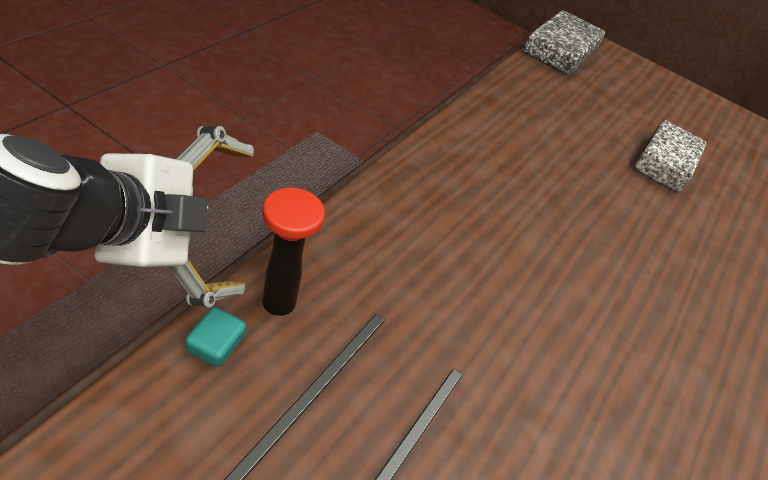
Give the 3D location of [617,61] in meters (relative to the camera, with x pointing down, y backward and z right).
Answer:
(-0.451, -1.488, 0.590)

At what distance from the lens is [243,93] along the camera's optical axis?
8.062ft

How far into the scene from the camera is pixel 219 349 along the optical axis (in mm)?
672

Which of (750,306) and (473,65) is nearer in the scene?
(750,306)

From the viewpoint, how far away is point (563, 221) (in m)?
1.013

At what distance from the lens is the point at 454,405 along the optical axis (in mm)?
726

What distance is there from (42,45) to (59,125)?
20.38 inches

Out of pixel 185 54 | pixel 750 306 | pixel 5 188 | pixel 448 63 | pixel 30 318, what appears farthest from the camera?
pixel 448 63

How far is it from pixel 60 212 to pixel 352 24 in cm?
286.3

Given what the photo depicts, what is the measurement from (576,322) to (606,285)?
0.355 feet

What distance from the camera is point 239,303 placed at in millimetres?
755

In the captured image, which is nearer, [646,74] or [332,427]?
[332,427]

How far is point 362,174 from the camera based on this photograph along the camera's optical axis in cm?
97.8

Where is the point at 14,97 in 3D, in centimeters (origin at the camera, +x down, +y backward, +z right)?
(-51.6, -213.5, -133.9)

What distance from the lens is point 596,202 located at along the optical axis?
42.17 inches

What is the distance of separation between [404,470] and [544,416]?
0.203 m

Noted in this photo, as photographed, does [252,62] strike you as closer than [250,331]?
No

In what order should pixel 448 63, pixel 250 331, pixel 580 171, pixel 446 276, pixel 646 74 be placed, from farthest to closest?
pixel 448 63 > pixel 646 74 > pixel 580 171 > pixel 446 276 > pixel 250 331

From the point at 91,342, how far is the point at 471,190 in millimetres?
1137

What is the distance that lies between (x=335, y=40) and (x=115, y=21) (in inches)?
39.17

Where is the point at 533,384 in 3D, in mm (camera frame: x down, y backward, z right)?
(190, -774, 196)

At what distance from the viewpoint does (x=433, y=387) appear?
737mm

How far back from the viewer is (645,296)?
0.934 meters
